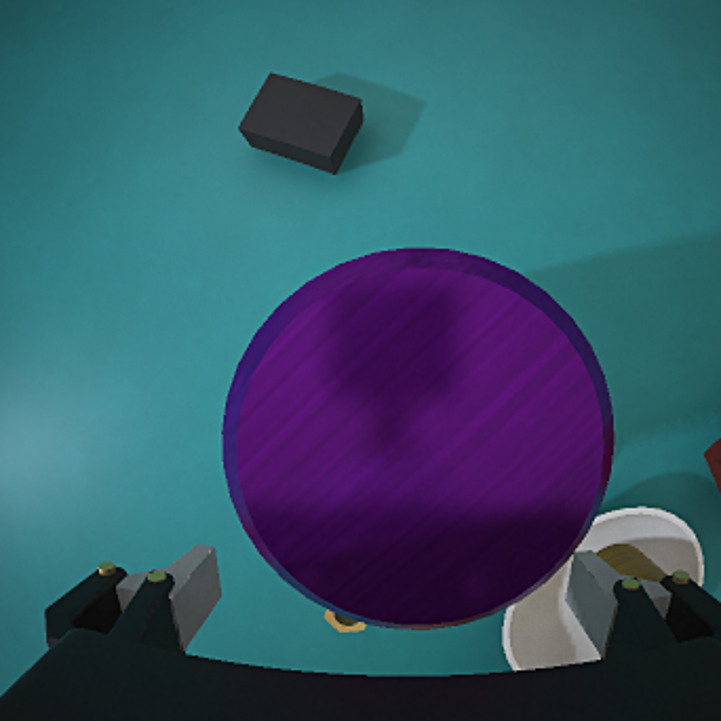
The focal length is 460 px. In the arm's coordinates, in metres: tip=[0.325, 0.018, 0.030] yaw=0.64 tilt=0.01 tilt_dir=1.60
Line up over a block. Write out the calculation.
Block: at (302, 123)
Where the gripper would land: (393, 495)
Offset right in the image ≈ -0.040 m
Offset up in the image ≈ 0.154 m
Image right, in the arm's axes = (cos(yaw), sin(yaw)) = (cos(0.64), sin(0.64)) = (0.802, 0.597)
Image up, in the arm's axes = (-sin(yaw), cos(yaw)) = (-0.597, 0.802)
Move = offset right × image right + offset up × image up = -0.040 × (0.802, 0.597) + 0.154 × (-0.597, 0.802) = (-0.124, 0.100) m
Goal = tip + move = (0.325, 0.018) + (-0.124, 0.100) = (0.201, 0.118) m
Distance to move = √((-0.124)² + 0.100²) = 0.159 m
Lined up before the move (within 0.02 m)? 0.159 ≥ 0.02, so no
